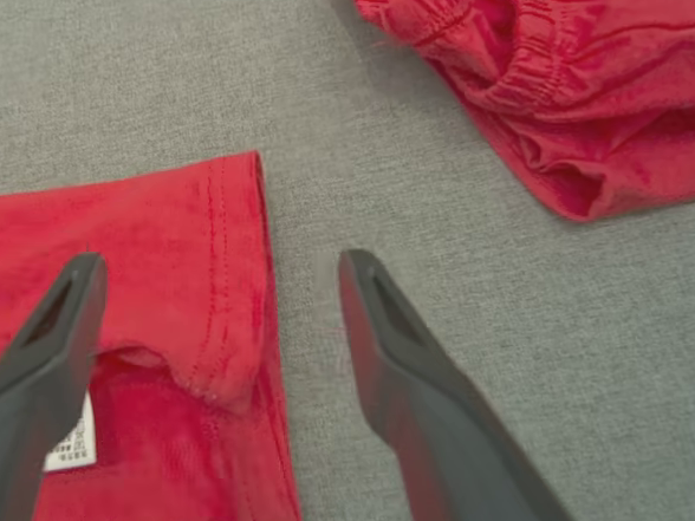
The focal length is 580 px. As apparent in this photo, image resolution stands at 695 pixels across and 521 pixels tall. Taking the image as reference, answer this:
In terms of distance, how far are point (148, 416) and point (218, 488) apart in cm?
3.1

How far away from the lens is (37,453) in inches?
2.78

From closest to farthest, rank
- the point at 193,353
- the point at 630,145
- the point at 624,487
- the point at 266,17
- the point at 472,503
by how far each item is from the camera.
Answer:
1. the point at 472,503
2. the point at 193,353
3. the point at 624,487
4. the point at 630,145
5. the point at 266,17

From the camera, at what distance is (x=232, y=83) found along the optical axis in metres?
0.241

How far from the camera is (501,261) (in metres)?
0.218

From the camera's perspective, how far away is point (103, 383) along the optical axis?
0.598 ft

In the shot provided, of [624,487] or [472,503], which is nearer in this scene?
[472,503]

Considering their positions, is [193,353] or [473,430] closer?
[473,430]

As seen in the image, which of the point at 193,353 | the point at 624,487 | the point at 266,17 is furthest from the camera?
the point at 266,17

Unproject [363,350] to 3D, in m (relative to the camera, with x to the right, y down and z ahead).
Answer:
(0.002, 0.014, 0.095)

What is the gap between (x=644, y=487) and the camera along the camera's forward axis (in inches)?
7.95

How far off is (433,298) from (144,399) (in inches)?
4.04

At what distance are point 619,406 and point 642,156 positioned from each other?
0.271 ft

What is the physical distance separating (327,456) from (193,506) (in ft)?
0.150

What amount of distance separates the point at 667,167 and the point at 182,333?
16.7 centimetres

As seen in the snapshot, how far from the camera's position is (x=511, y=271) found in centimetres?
21.7

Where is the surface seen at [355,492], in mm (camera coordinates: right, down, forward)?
(1, 73, 195)

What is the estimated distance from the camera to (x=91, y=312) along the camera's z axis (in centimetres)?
8.9

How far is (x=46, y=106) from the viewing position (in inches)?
9.22

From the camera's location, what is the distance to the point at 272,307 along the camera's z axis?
18.8 cm

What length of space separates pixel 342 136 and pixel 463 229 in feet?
0.187

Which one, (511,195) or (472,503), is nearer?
(472,503)

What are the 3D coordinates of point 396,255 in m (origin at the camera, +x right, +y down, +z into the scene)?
(0.016, -0.002, 0.217)
